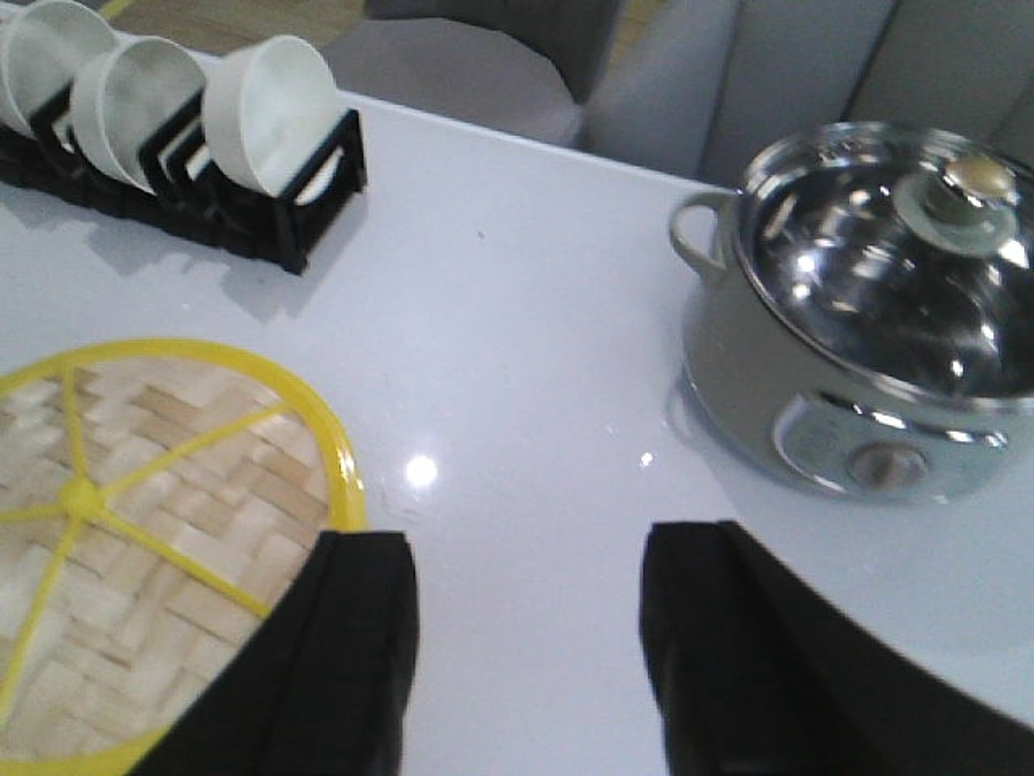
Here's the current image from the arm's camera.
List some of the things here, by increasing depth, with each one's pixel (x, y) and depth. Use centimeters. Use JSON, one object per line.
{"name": "silver metal pot", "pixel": [789, 404], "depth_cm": 47.3}
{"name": "yellow woven basket", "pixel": [159, 498], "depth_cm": 47.7}
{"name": "white cup", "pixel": [123, 97], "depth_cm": 59.8}
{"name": "white cup", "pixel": [267, 107], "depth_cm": 61.6}
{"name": "black cup rack", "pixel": [191, 199], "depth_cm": 63.1}
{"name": "gray chair", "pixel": [708, 84], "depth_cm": 81.5}

